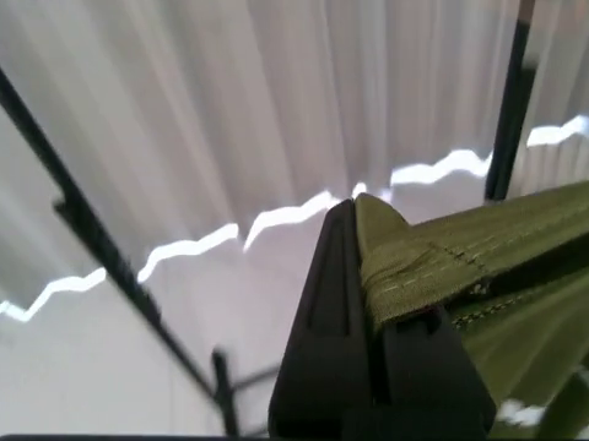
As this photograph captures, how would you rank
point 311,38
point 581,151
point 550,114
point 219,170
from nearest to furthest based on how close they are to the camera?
point 581,151, point 311,38, point 219,170, point 550,114

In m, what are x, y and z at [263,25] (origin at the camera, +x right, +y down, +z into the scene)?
(-0.084, -0.543, 1.106)

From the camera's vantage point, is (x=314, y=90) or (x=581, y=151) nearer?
(x=581, y=151)

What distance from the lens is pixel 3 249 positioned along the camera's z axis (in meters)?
1.335

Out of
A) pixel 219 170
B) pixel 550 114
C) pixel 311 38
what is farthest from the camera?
pixel 550 114

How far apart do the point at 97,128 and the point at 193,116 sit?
10.62 inches

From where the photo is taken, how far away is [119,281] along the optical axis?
0.651 m

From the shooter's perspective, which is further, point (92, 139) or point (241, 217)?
point (241, 217)

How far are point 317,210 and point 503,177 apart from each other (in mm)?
862

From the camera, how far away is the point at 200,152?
129.0 cm

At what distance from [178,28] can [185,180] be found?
47.7cm

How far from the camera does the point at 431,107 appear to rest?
1.412 metres

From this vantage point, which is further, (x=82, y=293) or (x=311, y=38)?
(x=82, y=293)

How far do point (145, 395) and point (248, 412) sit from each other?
1.010 ft

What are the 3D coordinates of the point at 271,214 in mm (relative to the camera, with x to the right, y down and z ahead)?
(-82, -21, 1551)

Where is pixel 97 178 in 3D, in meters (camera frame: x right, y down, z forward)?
(-0.604, -0.131, 1.268)

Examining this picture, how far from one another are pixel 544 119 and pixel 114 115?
1.620 metres

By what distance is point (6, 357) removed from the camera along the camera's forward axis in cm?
130.8

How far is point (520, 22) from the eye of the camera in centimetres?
58.0

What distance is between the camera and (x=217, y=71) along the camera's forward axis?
1162mm

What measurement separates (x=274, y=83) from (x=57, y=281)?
104.5 centimetres

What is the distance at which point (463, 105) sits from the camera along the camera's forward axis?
1.462 m

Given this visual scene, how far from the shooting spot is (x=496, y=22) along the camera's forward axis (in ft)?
4.076
